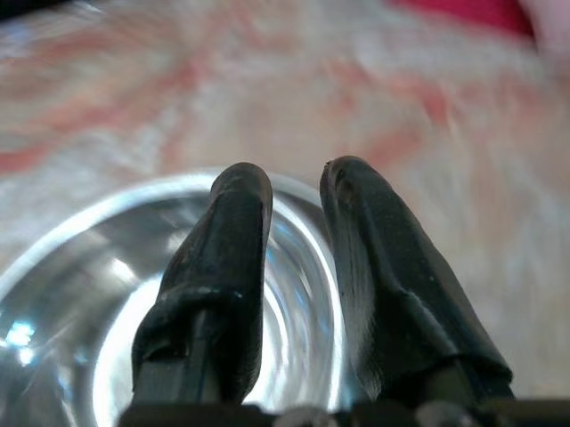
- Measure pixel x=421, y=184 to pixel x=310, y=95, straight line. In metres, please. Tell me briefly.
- Roughly 0.142 m.
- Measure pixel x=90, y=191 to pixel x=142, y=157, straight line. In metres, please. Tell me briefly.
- Roughly 0.051 m.
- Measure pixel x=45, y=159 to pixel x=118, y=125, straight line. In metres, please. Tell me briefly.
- Roughly 0.070 m.
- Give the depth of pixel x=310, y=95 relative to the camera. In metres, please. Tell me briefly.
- Approximately 0.335 m.
